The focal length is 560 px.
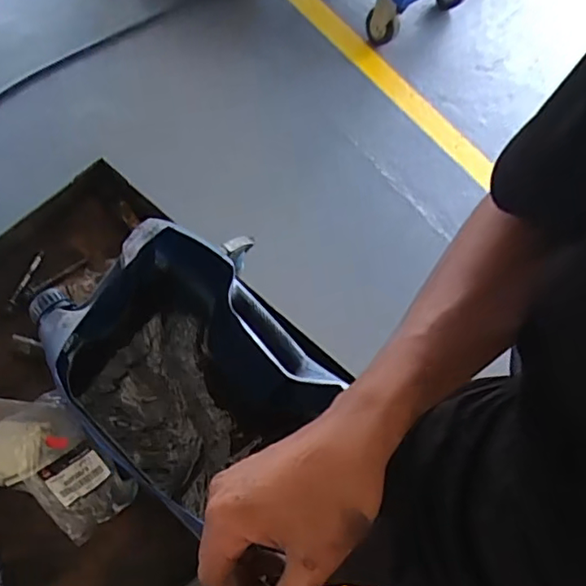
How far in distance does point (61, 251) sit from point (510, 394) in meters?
0.49

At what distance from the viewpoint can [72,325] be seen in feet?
1.68

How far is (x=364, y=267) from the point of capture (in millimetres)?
2130

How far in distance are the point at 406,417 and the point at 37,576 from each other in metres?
0.40

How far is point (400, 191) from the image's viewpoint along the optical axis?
2124mm

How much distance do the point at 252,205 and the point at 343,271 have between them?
1.336 ft

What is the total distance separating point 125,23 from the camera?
2.23 meters

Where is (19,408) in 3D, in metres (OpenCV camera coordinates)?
(-0.287, 0.119, 0.535)

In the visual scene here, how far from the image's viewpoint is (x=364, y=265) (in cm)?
213.0

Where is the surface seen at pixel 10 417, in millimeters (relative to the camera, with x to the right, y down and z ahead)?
(-294, 129, 528)

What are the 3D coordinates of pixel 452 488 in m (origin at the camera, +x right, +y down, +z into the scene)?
(0.150, 0.191, 0.539)

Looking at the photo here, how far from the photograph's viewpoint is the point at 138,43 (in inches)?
76.88

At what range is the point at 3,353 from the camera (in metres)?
0.56

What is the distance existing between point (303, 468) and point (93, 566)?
33.2cm

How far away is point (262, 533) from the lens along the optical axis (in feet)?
0.97

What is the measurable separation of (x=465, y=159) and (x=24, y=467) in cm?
209.0

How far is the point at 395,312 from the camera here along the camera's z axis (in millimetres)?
2227
